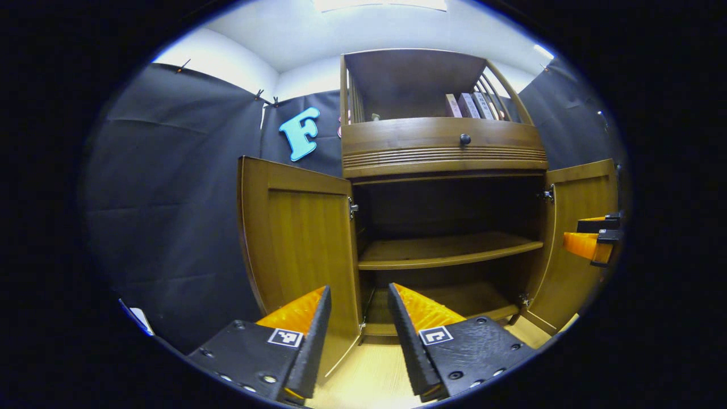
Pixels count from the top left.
Prompt: Length of the straight line joining pixel column 412, row 319 and pixel column 276, row 189?
A) 272 mm
B) 171 mm
Response: B

Prompt: How far is pixel column 412, row 319 from where the picture was taken?
A) 81 mm
B) 47 mm
Response: A

Prompt: What's the length of the vector from pixel column 296, row 163 to pixel column 344, row 246?
A) 724 mm
B) 1355 mm
Response: A

Prompt: How far does pixel column 435, row 220 lie from the point of view of this shot?
A) 348 mm
B) 660 mm
Response: B

Prompt: Estimate depth: pixel column 370, row 80.
A) 600 mm
B) 1281 mm
Response: A

